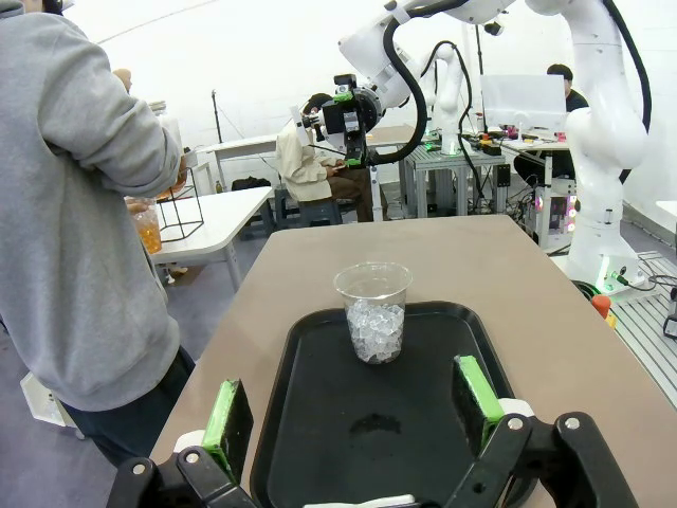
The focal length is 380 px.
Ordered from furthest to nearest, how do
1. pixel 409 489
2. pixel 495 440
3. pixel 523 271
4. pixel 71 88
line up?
pixel 523 271, pixel 71 88, pixel 409 489, pixel 495 440

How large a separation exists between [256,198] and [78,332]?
0.886m

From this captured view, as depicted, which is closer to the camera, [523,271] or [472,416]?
[472,416]

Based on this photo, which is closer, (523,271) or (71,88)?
(71,88)

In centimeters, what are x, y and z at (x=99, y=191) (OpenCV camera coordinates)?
(-32.8, -9.5, 44.7)

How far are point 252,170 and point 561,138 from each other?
8.552 ft

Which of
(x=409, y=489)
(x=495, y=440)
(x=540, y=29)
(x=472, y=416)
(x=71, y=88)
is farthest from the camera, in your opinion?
(x=540, y=29)

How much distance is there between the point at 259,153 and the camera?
3337 mm

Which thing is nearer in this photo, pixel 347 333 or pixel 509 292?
pixel 347 333

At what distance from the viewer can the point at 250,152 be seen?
330.0cm

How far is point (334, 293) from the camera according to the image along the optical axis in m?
0.635

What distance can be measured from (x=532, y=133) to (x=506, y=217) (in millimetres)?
1744

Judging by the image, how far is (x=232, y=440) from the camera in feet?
0.359

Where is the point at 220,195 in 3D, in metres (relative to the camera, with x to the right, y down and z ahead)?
(-0.435, -0.238, 1.336)

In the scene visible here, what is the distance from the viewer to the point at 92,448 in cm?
119.9

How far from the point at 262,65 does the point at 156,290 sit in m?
3.302

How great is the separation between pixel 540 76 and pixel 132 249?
221.5cm

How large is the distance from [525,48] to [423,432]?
13.134 feet

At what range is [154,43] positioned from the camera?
310.4 cm

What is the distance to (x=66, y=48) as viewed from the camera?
328 millimetres

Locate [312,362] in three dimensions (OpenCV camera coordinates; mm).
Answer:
(-36, 131, 483)

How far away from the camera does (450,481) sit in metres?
0.299

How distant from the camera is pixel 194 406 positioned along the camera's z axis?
42.3 cm
